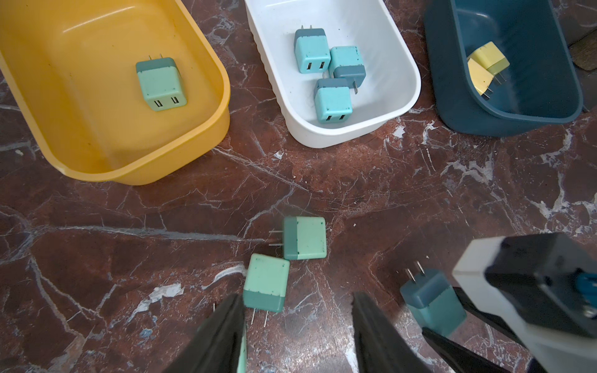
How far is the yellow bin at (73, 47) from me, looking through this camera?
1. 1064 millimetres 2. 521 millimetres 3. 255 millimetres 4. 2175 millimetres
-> 3.
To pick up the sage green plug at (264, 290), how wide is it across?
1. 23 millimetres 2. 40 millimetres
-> 2.
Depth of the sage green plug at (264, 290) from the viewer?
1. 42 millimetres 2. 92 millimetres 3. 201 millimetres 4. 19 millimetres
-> 3.
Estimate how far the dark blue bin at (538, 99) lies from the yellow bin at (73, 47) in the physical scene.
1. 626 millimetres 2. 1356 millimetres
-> 1.
